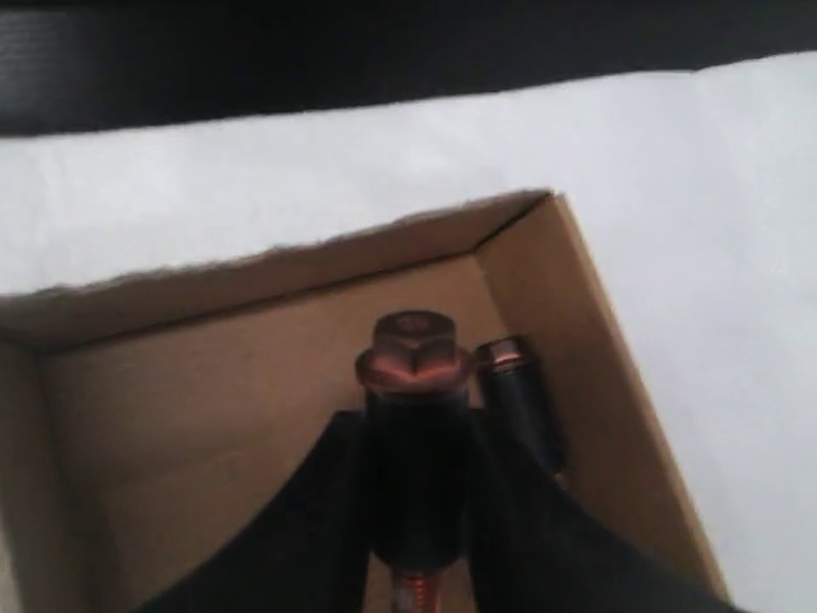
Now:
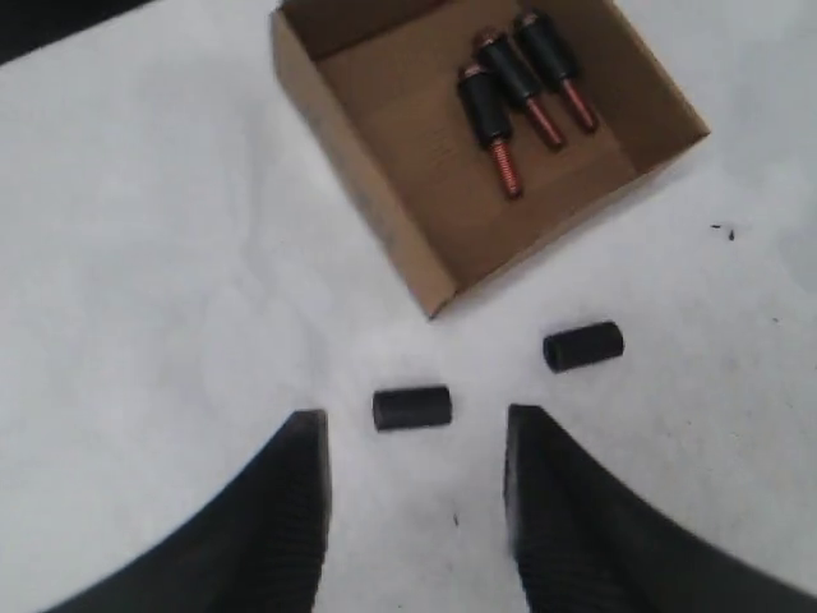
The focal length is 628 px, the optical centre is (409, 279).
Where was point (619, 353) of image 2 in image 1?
out of view
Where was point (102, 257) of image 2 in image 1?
out of view
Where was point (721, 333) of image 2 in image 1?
out of view
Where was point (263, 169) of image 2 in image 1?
out of view
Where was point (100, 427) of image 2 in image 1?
out of view
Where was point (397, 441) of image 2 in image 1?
out of view
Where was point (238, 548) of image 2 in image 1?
on the gripper
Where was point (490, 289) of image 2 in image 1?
out of view
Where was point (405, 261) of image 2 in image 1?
out of view
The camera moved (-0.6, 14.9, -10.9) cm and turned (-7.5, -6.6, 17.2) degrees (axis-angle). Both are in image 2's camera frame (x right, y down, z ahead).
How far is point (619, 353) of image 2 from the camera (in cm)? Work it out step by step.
Match in image 1: out of view, so can't triangulate
Depth by eye ≈ 28.9 cm
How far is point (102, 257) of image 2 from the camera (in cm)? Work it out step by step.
Match in image 1: out of view, so can't triangulate
Depth by eye ≈ 26.9 cm
